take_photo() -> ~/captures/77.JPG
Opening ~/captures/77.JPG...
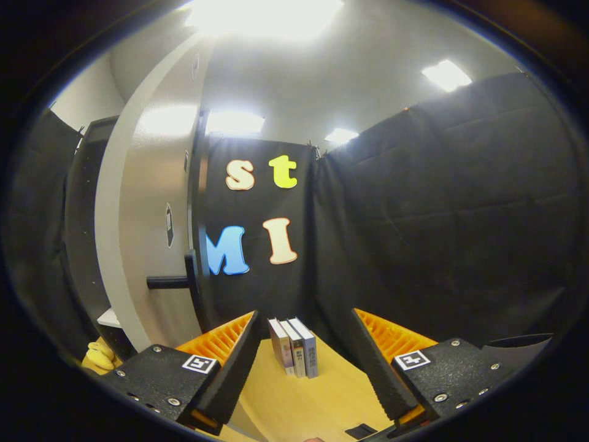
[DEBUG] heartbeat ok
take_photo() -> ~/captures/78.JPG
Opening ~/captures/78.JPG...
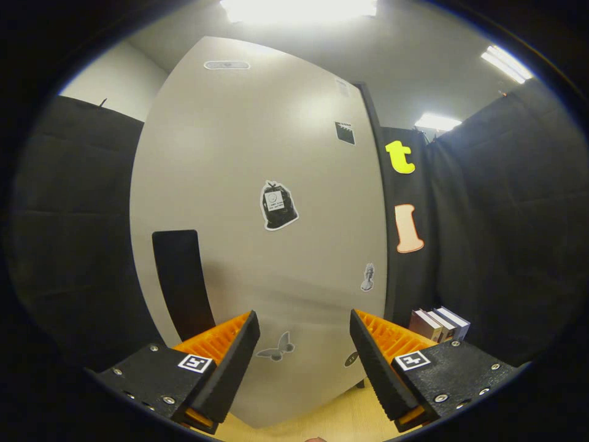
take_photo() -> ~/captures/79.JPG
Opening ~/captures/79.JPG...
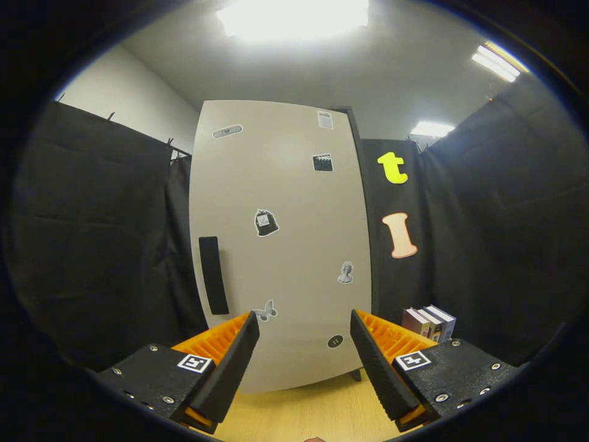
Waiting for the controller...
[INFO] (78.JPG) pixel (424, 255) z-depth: 96.8 cm
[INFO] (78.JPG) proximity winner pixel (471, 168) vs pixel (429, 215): pixel (471, 168)
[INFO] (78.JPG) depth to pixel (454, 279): 78.5 cm
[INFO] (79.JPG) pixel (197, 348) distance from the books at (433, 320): 62.9 cm
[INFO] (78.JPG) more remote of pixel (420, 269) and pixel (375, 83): pixel (375, 83)
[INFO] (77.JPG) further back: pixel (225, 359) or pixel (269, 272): pixel (269, 272)
